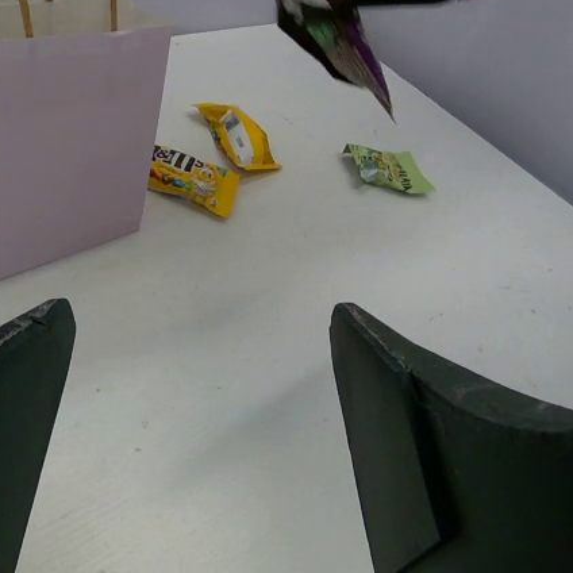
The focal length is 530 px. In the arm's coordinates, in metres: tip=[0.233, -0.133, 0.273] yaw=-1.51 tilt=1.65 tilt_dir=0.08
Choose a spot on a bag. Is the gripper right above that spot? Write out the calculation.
Bag: at (43, 99)
Where the gripper would land: (123, 557)
Offset right in the image: about -0.097 m
Offset up in the image: about 0.224 m
Image right, in the arm's axes = (cos(yaw), sin(yaw)) = (cos(-1.51), sin(-1.51)) = (0.061, -0.998)
Image up, in the arm's axes = (-sin(yaw), cos(yaw)) = (0.998, 0.061)
Move = offset right * image right + offset up * image up = -0.097 * (0.061, -0.998) + 0.224 * (0.998, 0.061) = (0.218, 0.110) m
Target = tip + move = (0.233, -0.133) + (0.218, 0.110) = (0.451, -0.023) m
Distance to move = sqrt(0.218^2 + 0.110^2) = 0.244 m
Lined up (within 0.02 m)? 0.244 >= 0.02, so no
